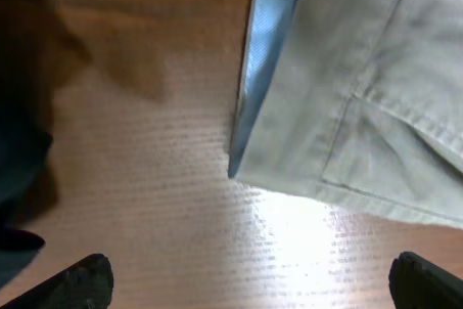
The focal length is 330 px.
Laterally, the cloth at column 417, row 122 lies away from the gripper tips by 7.9 centimeters to the right.
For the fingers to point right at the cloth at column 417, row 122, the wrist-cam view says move up.
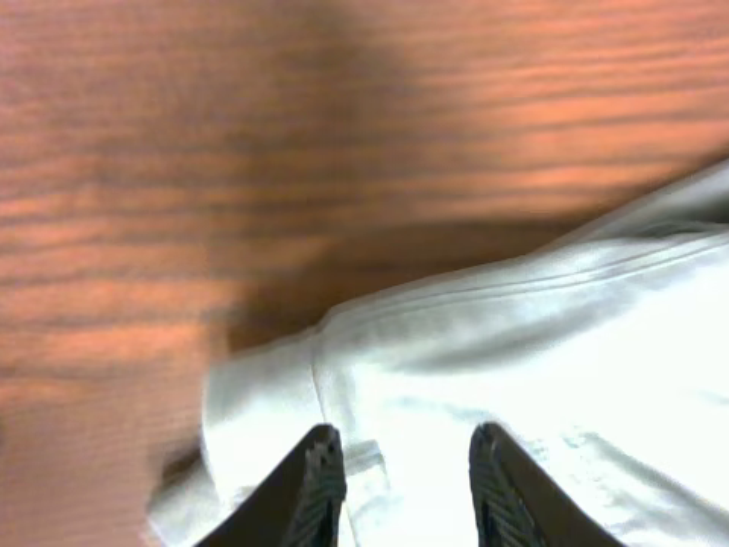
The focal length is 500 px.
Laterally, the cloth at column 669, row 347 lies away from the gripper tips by 10.4 centimeters to the right.
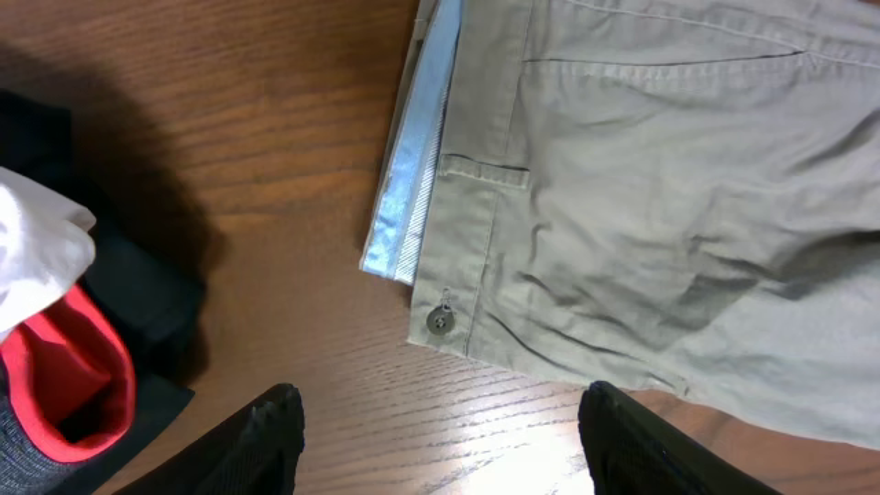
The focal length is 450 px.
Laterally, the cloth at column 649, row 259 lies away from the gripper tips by 12.6 centimeters to the right.
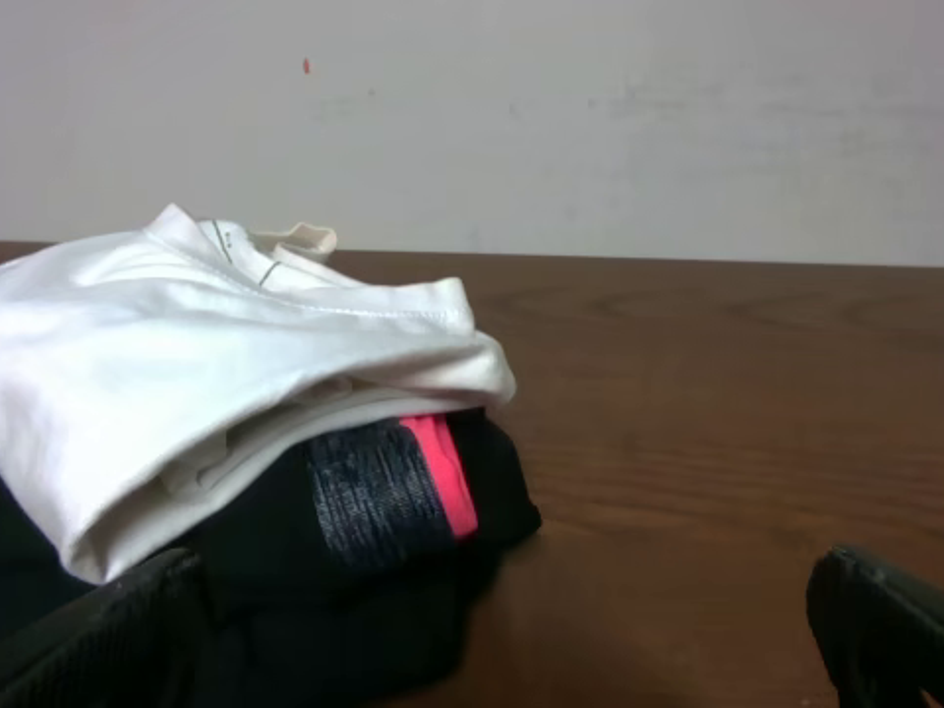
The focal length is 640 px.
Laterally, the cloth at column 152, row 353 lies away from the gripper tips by 10.8 centimeters to the left.
